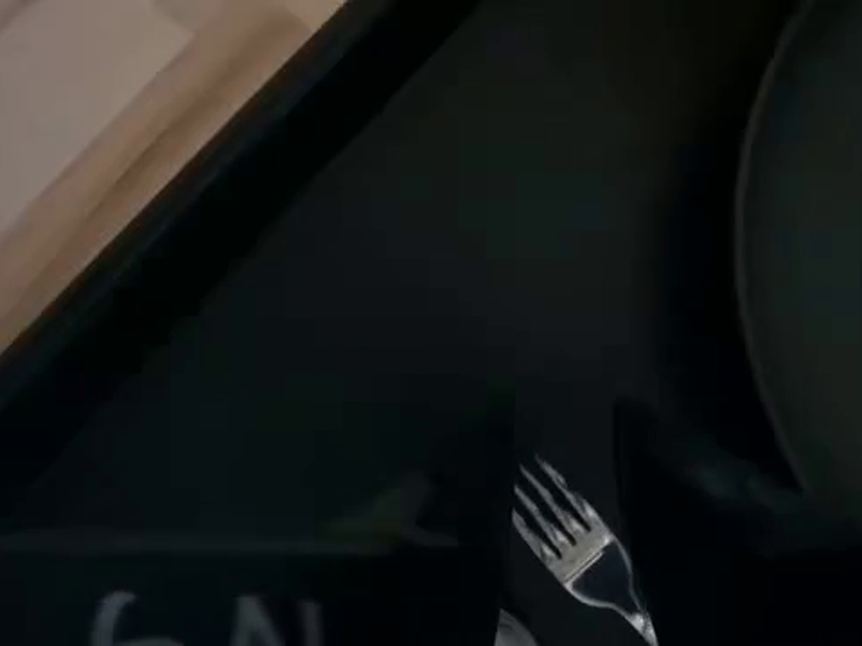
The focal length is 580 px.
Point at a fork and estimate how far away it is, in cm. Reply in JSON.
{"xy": [561, 528], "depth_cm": 18.5}
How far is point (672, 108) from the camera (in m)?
0.200
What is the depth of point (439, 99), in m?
0.189
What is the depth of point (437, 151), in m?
0.188
